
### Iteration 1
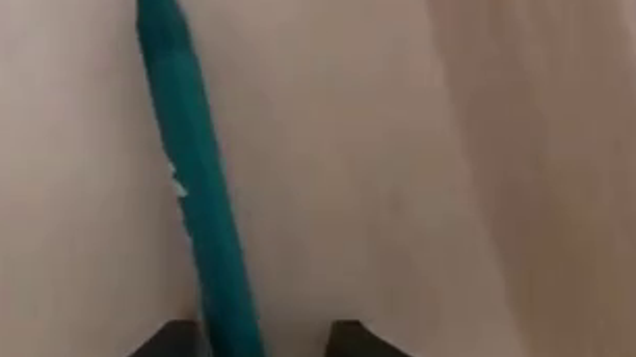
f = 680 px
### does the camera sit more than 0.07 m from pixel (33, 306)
Yes

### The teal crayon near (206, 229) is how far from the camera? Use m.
0.102 m

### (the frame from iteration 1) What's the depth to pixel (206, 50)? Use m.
0.102 m

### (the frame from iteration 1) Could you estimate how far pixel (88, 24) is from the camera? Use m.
0.099 m


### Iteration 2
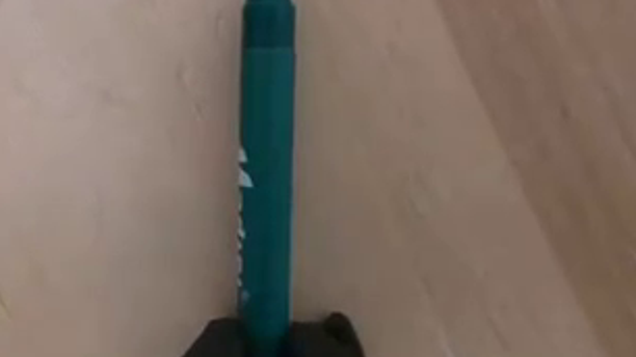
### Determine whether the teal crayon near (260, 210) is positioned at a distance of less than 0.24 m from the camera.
Yes

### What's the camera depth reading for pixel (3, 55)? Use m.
0.095 m


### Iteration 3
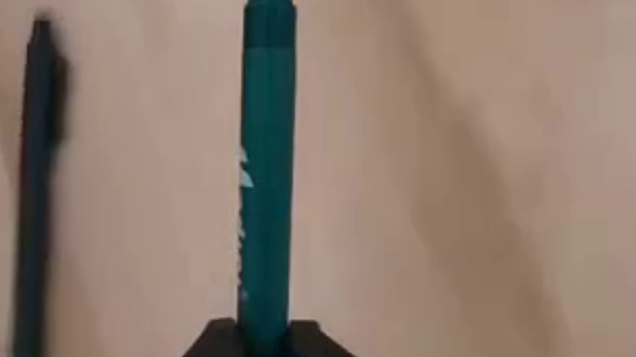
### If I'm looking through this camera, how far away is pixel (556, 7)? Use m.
0.198 m

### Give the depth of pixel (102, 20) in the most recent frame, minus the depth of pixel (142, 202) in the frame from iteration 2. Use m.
0.121 m

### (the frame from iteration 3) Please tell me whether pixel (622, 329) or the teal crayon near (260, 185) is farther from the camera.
Pixel (622, 329)

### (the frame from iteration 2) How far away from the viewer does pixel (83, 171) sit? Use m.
0.098 m

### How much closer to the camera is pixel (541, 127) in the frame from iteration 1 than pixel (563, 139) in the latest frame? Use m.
0.081 m

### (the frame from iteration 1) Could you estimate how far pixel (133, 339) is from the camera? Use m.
0.105 m

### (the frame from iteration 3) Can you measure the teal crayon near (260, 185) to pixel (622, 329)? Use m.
0.127 m

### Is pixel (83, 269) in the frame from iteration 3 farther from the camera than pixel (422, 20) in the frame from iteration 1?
Yes

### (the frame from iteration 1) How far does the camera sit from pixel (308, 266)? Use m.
0.108 m

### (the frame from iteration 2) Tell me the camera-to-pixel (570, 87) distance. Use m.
0.102 m

